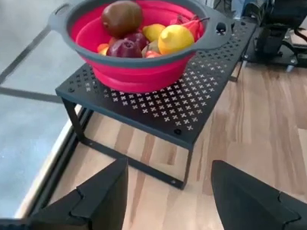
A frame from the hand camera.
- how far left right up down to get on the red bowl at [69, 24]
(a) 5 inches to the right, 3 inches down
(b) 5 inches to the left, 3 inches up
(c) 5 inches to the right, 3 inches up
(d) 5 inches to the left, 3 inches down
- b
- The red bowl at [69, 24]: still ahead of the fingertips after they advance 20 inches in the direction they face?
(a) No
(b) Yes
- a
